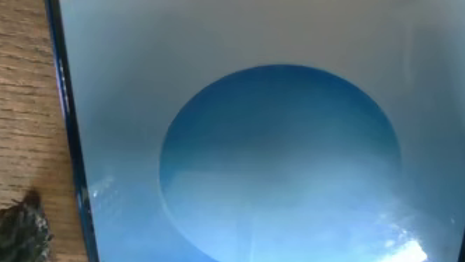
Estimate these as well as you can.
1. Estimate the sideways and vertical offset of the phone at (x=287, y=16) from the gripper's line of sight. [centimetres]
right by 0.6 and up by 4.9
